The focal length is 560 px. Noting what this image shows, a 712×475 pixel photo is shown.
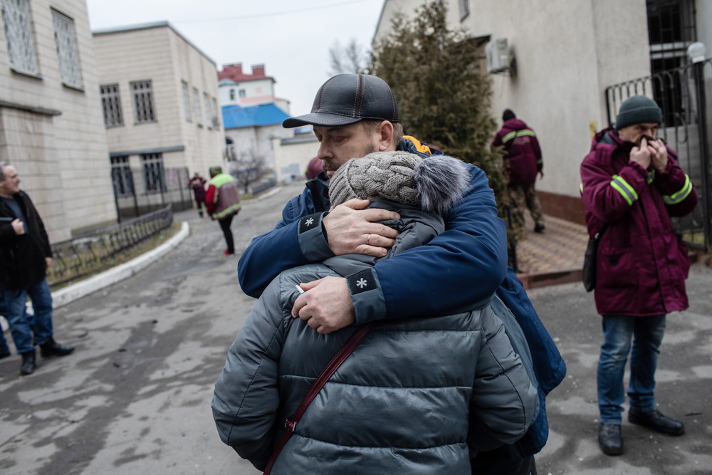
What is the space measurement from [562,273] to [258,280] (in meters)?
5.80

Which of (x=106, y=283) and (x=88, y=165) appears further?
(x=88, y=165)

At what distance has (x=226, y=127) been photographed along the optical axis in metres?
58.6

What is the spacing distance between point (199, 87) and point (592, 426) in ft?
98.6

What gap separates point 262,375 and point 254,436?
0.17 m

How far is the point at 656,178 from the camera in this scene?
3215mm

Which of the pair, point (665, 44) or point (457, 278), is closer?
point (457, 278)

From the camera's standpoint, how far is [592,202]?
3.19 meters

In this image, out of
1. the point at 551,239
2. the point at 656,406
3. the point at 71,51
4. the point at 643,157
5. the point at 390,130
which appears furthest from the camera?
the point at 71,51

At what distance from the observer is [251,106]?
209 feet

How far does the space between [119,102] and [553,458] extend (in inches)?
1054

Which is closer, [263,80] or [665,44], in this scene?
[665,44]

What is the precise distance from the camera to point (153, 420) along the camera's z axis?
418 centimetres

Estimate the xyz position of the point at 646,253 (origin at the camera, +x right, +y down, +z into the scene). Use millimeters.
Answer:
(1645, 89, 3141)

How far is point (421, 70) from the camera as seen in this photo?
6.59 m

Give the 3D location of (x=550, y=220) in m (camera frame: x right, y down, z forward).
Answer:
(3.63, -0.32, 10.36)

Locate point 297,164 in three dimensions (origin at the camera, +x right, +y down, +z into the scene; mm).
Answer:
(-5580, -6967, 52750)

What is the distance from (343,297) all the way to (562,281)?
5.97 m

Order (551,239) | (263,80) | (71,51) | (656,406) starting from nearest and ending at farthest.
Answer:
(656,406), (551,239), (71,51), (263,80)

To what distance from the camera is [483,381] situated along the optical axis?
4.61 ft

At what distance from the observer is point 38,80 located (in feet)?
46.6

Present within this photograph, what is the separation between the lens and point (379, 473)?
1.30 metres

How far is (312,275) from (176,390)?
3.77 meters
